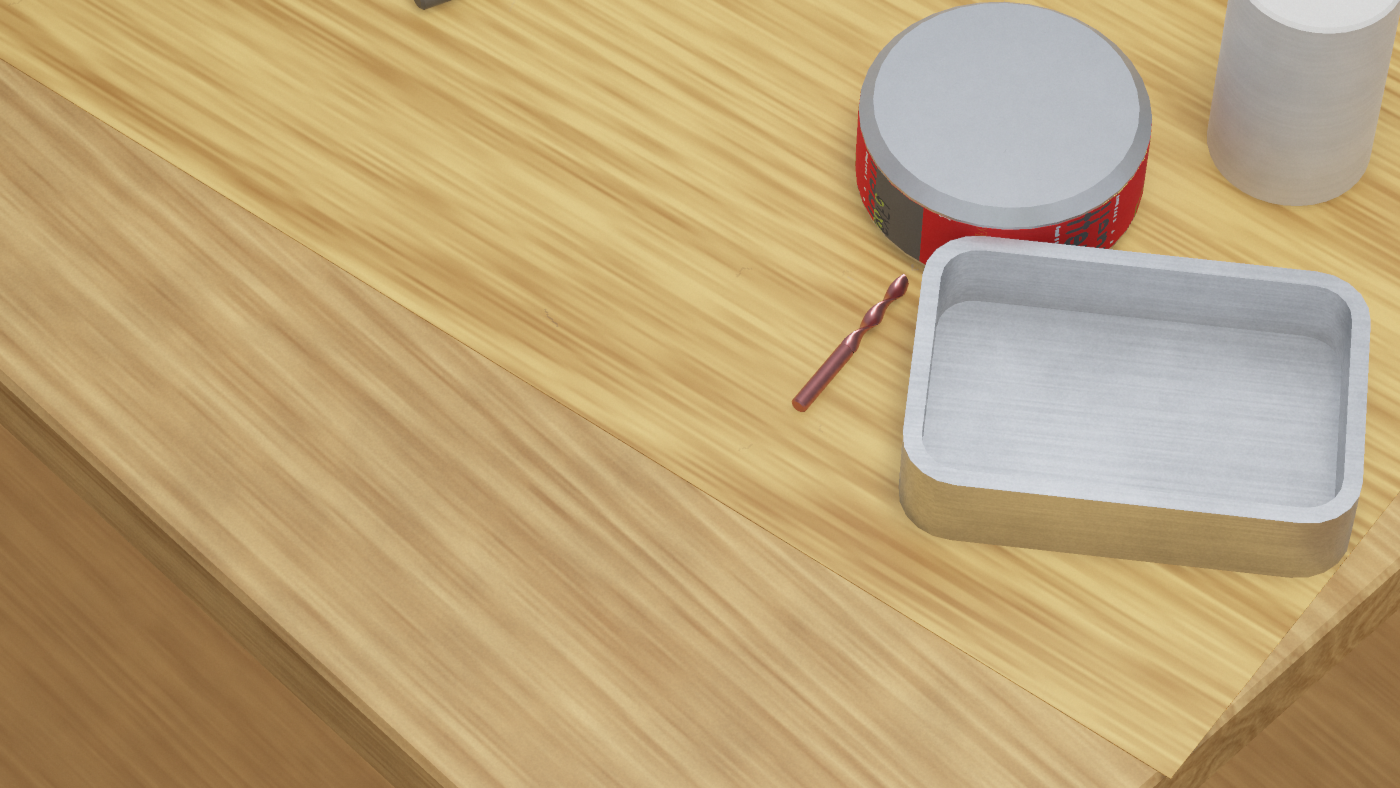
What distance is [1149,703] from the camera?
1209mm

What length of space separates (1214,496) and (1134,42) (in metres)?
0.170

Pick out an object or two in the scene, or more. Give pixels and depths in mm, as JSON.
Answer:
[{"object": "tray", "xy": [1136, 406], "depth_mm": 1264}]

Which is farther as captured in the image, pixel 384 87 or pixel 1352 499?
pixel 384 87

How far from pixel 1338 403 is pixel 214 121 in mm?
342

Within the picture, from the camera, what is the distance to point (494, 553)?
123.6 centimetres

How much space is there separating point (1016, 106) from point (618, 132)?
4.80 inches

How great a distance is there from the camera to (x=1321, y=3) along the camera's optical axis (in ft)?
4.108

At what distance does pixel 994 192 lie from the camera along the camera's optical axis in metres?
1.268

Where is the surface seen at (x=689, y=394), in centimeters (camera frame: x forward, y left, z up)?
(126.8, 0.3, 0.0)

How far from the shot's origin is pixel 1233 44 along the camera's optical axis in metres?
1.275

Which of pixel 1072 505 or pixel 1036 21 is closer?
pixel 1072 505

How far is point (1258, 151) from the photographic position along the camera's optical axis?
1295 mm

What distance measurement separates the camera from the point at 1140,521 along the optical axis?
122.1 centimetres

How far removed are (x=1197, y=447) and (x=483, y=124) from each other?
0.776ft

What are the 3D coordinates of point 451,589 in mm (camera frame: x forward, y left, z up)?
(1229, 69, -54)

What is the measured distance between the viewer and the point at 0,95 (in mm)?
1332
